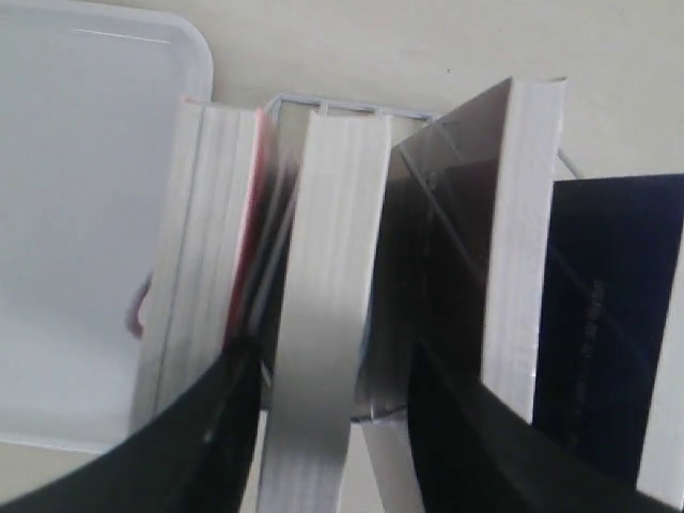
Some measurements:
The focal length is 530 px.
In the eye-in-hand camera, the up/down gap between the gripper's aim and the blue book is twenty-seven millimetres up.
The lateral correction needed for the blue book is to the right.
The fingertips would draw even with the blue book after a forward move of twenty-two millimetres.
